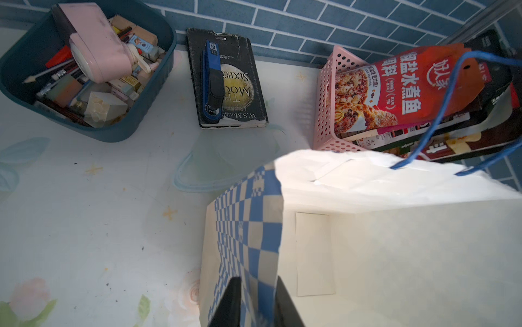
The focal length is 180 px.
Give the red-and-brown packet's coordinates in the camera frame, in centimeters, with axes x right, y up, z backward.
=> (29.3, 16.4, -39.0)
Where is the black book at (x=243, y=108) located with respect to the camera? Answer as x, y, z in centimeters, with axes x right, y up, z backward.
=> (-2.6, 13.3, -39.5)
